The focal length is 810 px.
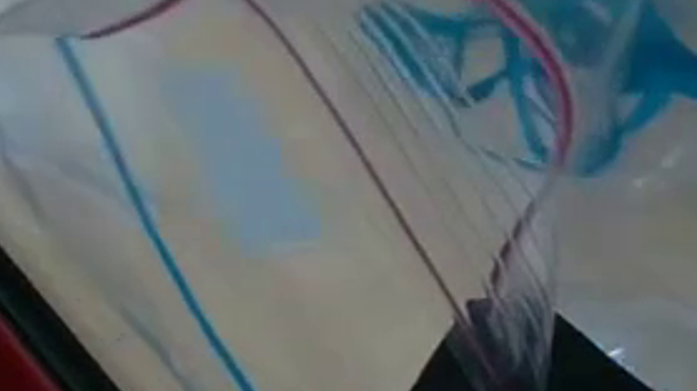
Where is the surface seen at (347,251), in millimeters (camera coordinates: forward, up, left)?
(375, -26, -1)

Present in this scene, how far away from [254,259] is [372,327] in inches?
2.88

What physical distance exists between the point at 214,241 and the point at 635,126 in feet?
0.756

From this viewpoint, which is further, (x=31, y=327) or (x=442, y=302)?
(x=31, y=327)

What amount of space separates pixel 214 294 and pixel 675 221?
0.246m

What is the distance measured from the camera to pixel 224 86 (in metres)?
0.394

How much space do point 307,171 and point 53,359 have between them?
23.2 cm

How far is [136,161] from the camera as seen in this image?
17.36 inches

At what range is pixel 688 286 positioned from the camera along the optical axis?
11.26 inches

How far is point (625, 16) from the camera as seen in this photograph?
26.4cm

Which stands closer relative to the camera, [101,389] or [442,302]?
[442,302]

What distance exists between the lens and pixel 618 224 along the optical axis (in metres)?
0.287

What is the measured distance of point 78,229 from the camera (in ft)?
1.591

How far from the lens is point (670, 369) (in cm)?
29.7

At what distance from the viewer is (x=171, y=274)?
0.450 meters

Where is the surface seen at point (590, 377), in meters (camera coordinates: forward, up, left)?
(0.079, -0.018, -0.024)

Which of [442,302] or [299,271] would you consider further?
[299,271]
